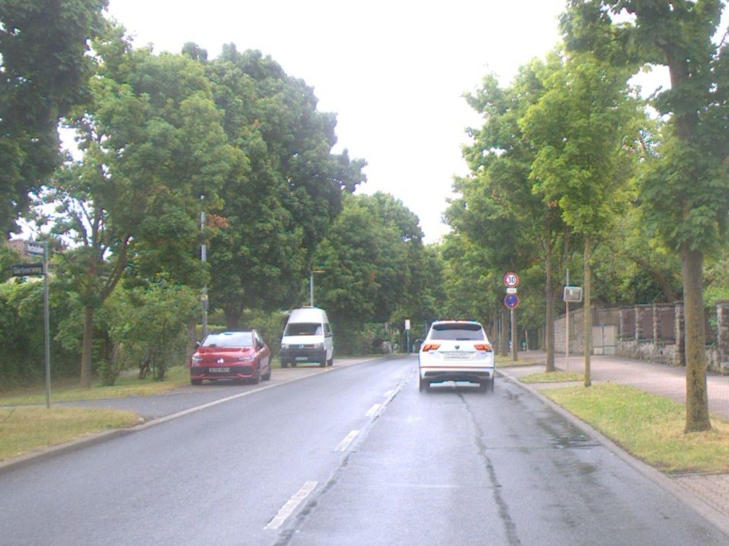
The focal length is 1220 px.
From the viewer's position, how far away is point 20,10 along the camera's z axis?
17.5 m

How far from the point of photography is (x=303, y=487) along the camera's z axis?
36.2 feet

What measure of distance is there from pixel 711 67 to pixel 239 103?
97.7 feet

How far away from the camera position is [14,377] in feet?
125

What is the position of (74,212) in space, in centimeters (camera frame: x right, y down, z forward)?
(-733, -144, 3198)

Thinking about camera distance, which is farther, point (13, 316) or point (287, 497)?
point (13, 316)

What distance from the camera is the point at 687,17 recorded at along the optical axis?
523 inches

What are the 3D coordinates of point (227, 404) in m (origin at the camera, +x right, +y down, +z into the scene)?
(-2.48, 2.30, 22.40)

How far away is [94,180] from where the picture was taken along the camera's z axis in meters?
31.7

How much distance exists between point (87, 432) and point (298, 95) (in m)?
40.3

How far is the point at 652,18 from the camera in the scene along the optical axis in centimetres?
1342

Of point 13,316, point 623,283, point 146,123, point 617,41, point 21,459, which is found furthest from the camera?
point 623,283

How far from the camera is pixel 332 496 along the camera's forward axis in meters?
10.5

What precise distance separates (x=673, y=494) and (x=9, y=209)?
12.1 meters

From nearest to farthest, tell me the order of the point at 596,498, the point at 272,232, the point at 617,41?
the point at 596,498 < the point at 617,41 < the point at 272,232

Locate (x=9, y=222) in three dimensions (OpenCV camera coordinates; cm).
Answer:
(-537, -72, 1926)

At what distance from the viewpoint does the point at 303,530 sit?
868cm

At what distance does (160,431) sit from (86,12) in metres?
5.70

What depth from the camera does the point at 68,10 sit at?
17456mm

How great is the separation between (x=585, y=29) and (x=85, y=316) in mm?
23898

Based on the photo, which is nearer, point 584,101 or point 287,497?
point 287,497

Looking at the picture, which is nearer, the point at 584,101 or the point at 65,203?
the point at 584,101

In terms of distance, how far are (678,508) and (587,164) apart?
680 inches
